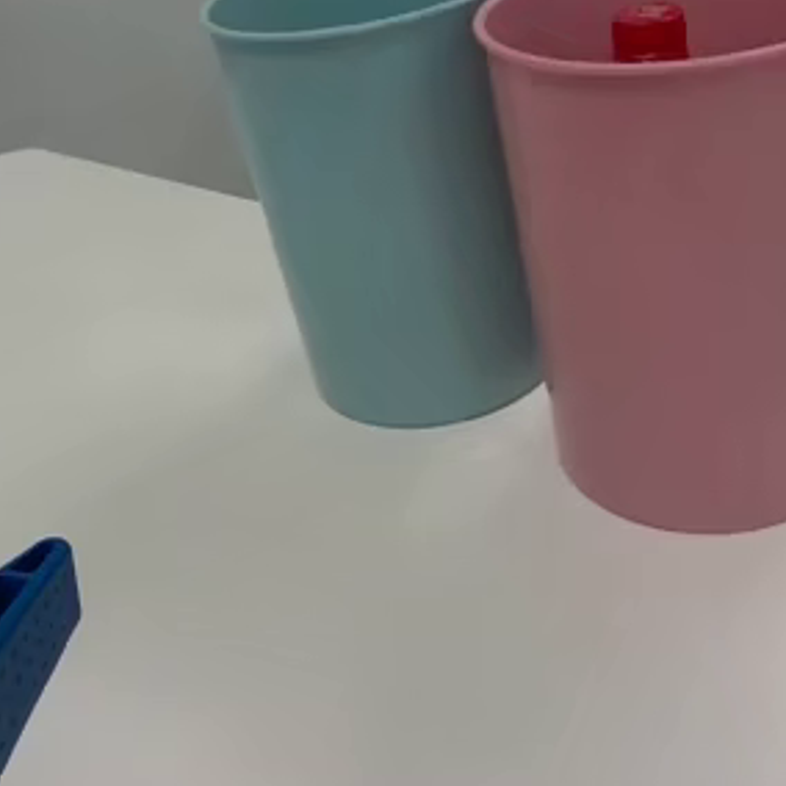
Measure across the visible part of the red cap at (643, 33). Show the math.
Actual size ≈ 2.9 cm
Opposite edges: (613, 33), (684, 33)
Apparent size = 684 − 613 = 71 px
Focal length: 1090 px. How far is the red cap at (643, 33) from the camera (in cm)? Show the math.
Depth = focal length × actual size ÷ apparent size = 1090 × 2.9 ÷ 71 = 44.5 cm
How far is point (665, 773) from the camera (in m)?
0.38
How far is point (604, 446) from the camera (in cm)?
48.2
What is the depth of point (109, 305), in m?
0.75
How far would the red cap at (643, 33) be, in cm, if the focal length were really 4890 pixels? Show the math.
Depth = focal length × actual size ÷ apparent size = 4890 × 2.9 ÷ 71 = 199.7 cm
